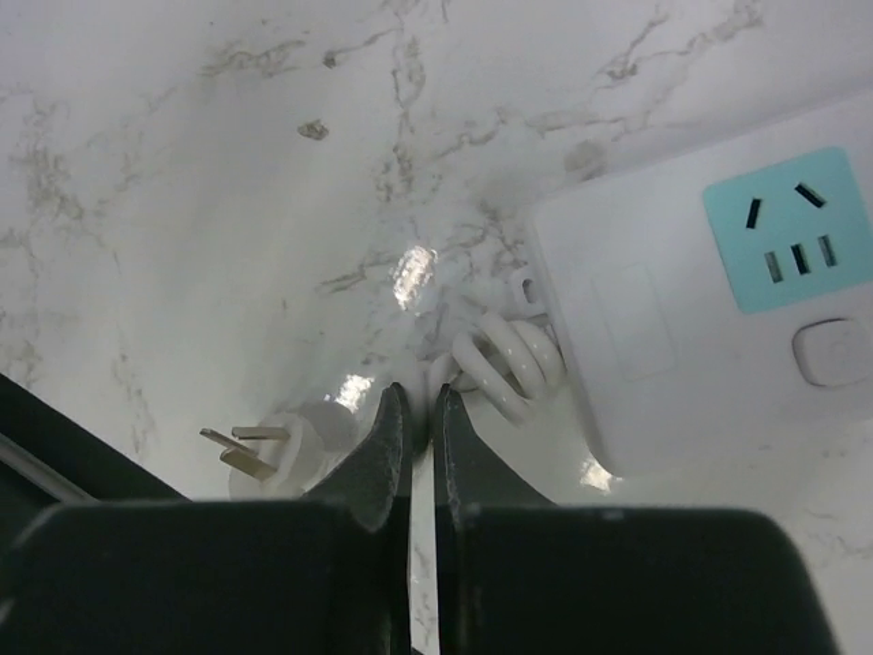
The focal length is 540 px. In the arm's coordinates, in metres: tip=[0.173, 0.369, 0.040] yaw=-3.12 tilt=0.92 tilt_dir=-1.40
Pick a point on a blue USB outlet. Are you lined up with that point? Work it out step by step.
Blue USB outlet: pixel (789, 224)
Spot straight below the gripper: (445, 395)
Error right in the image ≈ 0.092 m
Error up in the image ≈ 0.044 m
Image right, in the arm's axes = (cos(yaw), sin(yaw)) = (cos(-3.12), sin(-3.12)) = (-1.000, -0.022)
Image up, in the arm's axes = (-sin(yaw), cos(yaw)) = (0.022, -1.000)
Move = error right × image right + error up × image up = 0.092 × (-1.000, -0.022) + 0.044 × (0.022, -1.000) = (-0.091, -0.046) m
New position = tip + move = (0.173, 0.369) + (-0.091, -0.046) = (0.082, 0.323) m
Distance to move = √((-0.091)² + (-0.046)²) = 0.102 m
Lined up (within 0.02 m)? 0.102 ≥ 0.02, so no
